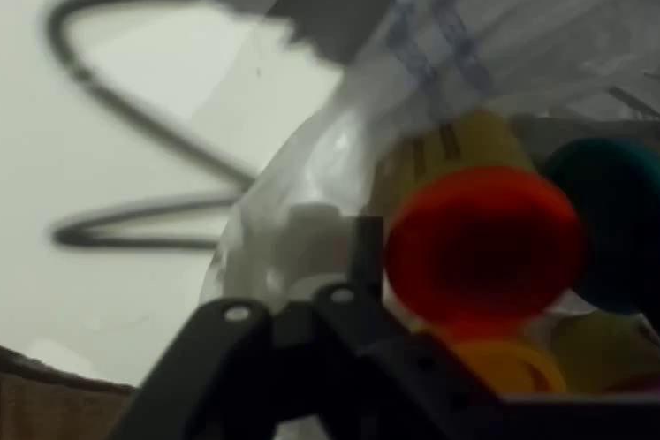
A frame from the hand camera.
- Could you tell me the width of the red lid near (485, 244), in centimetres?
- 4.6 cm
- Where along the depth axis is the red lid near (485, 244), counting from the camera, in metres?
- 0.153 m
